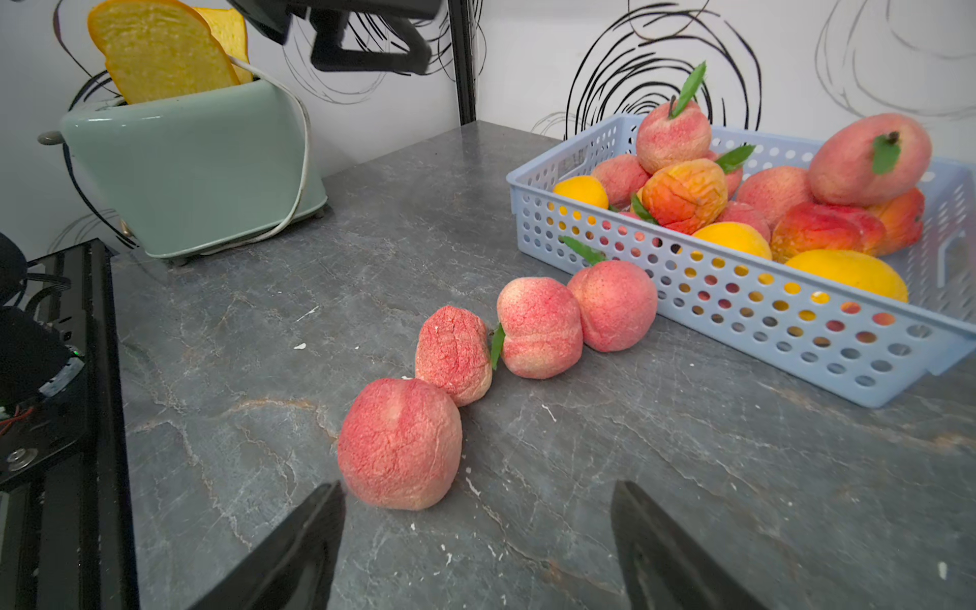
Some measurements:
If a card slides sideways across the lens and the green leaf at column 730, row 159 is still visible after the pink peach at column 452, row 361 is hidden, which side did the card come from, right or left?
Left.
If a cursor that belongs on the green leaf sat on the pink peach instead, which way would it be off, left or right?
Left.
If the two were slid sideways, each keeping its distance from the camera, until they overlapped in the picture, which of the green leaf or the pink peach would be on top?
The pink peach.
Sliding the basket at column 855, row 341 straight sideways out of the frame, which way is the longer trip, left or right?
Left.
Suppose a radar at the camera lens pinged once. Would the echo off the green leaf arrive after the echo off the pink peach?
Yes.
